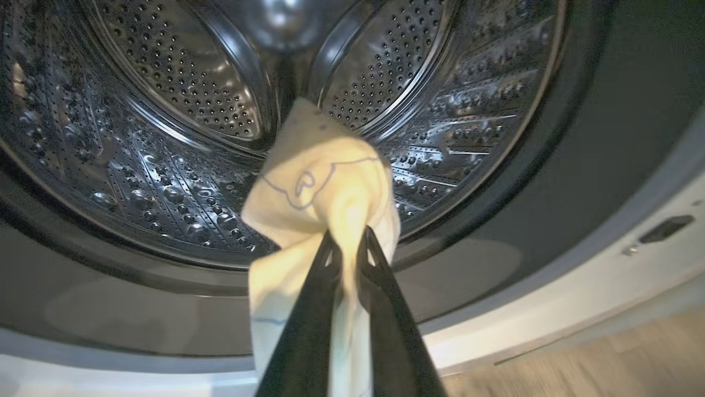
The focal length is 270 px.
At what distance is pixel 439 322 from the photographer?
21.0cm

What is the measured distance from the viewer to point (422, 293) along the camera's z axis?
0.733ft

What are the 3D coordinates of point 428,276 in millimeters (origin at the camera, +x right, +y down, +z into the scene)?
(63, 69, 225)

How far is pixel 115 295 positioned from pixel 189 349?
0.062m

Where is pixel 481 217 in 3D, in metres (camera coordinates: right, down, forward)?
(0.096, 0.018, 0.200)

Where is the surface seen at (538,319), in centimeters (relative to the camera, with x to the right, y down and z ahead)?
(15.8, 10.7, 22.6)

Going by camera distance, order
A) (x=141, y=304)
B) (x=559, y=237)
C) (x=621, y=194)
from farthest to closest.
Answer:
(x=141, y=304) → (x=559, y=237) → (x=621, y=194)

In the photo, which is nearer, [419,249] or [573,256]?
[573,256]

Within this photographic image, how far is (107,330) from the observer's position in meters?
0.155

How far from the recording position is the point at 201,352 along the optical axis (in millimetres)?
194

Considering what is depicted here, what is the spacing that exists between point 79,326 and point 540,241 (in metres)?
0.266

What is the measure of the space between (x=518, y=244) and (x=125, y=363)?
261 mm

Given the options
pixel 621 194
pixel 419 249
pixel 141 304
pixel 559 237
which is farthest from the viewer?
pixel 419 249

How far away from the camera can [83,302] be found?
0.489 ft

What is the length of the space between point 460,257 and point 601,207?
10.5cm

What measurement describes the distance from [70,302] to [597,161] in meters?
0.280

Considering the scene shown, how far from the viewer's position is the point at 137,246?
206 mm

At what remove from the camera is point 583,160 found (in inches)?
4.98

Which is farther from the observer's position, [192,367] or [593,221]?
[192,367]

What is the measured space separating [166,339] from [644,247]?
0.319 m

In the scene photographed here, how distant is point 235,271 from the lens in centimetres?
25.8

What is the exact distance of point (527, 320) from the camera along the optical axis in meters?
0.229

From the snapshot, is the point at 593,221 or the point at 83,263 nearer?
the point at 593,221
